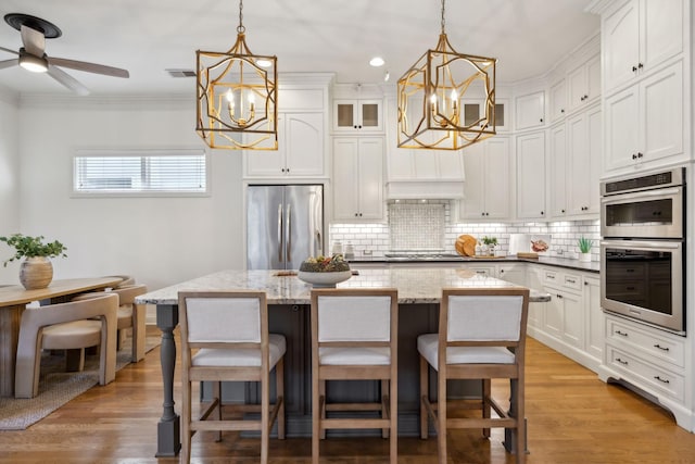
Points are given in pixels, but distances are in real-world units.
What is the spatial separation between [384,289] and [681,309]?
209 cm

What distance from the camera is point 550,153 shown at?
188 inches

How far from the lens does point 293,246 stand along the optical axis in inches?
179

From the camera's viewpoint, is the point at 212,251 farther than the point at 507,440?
Yes

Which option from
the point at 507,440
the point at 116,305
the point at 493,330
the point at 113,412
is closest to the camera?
the point at 493,330

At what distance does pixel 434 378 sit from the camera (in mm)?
2533

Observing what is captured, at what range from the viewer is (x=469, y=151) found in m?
5.19

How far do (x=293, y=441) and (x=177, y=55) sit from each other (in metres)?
3.93

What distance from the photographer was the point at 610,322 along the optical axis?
10.7 feet

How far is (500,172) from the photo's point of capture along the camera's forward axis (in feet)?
17.0

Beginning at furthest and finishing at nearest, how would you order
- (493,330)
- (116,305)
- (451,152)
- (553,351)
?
(451,152) → (553,351) → (116,305) → (493,330)

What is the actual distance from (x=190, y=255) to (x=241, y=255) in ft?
2.31

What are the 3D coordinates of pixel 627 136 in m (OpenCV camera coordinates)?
(2.14, -0.73, 3.06)

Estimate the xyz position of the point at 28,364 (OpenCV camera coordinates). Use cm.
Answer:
(-248, 103, 310)

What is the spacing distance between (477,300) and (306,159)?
3.23 m

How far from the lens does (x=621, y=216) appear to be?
3100mm

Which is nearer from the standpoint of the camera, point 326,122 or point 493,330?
point 493,330

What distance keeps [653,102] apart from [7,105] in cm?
703

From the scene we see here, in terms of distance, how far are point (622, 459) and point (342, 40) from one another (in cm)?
391

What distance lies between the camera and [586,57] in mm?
4035

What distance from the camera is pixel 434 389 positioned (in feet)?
8.31

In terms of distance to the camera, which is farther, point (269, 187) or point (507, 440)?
point (269, 187)

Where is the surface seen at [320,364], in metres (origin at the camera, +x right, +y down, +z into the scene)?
(-0.14, 0.67, 2.03)
